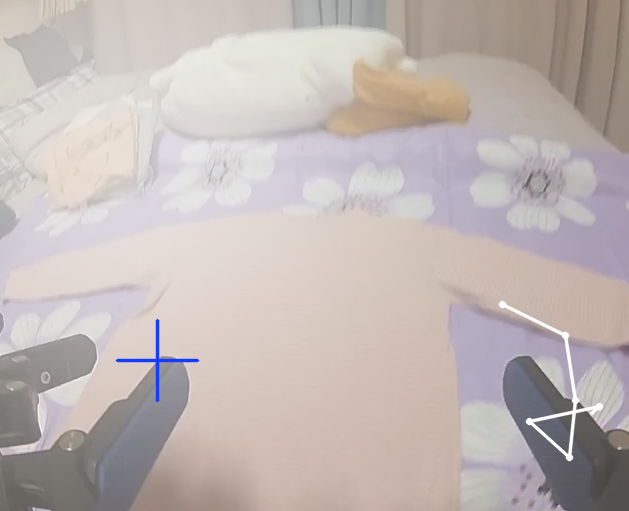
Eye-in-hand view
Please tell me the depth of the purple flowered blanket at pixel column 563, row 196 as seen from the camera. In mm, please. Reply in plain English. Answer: The camera sees the purple flowered blanket at pixel column 563, row 196 at a depth of 557 millimetres.
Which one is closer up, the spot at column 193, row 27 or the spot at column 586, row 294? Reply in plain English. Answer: Out of the spot at column 193, row 27 and the spot at column 586, row 294, closest to the camera is the spot at column 586, row 294.
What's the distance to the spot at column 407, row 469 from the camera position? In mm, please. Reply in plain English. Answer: The spot at column 407, row 469 appears at a camera distance of 256 millimetres.
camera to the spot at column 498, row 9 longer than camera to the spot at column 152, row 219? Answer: yes
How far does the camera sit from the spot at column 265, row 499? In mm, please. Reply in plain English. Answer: The camera sees the spot at column 265, row 499 at a depth of 249 millimetres.
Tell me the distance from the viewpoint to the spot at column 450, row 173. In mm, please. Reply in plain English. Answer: The spot at column 450, row 173 has a depth from the camera of 613 millimetres.
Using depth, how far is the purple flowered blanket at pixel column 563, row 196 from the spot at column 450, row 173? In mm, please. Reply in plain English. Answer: distance from the purple flowered blanket at pixel column 563, row 196 to the spot at column 450, row 173 is roughly 217 millimetres
